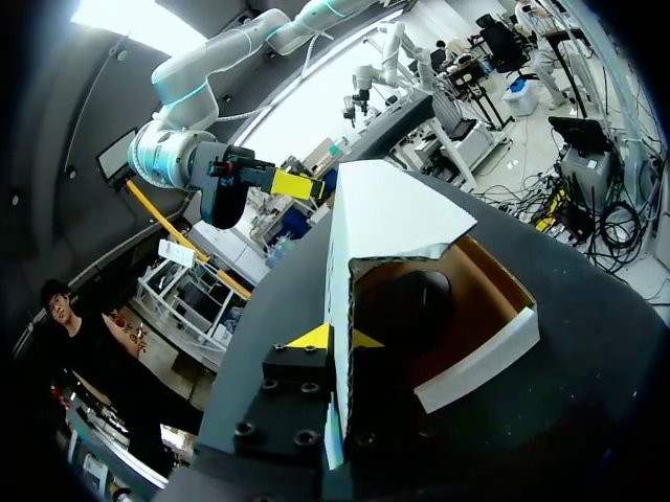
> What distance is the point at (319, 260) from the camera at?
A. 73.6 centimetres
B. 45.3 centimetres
B
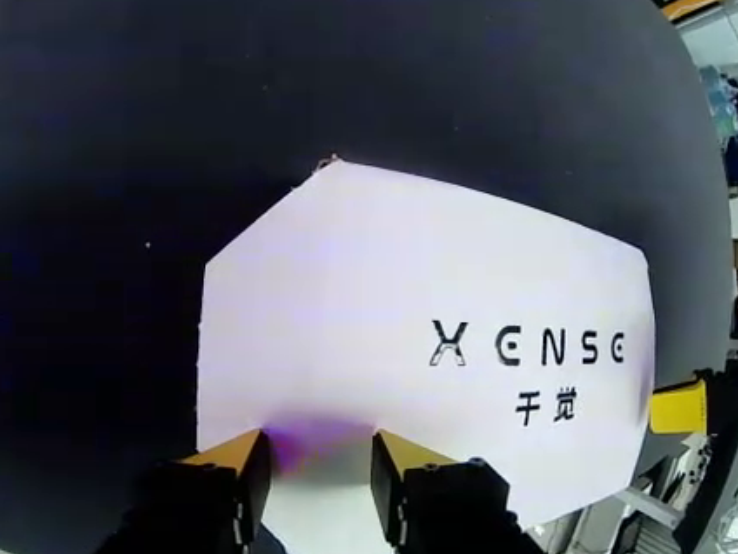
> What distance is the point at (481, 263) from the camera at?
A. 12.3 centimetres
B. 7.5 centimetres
A
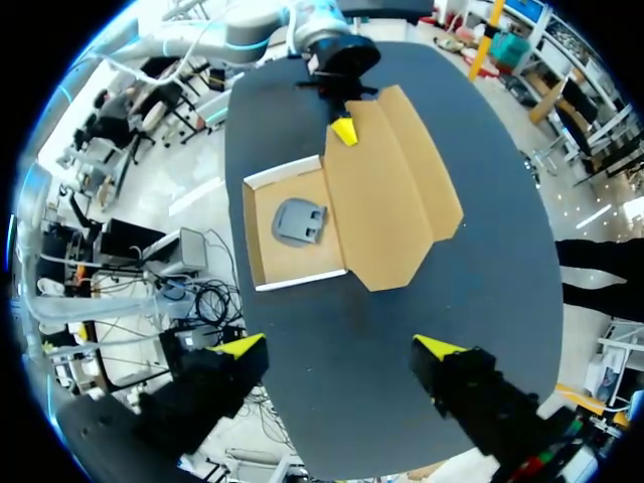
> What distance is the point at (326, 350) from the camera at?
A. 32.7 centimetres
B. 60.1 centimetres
A
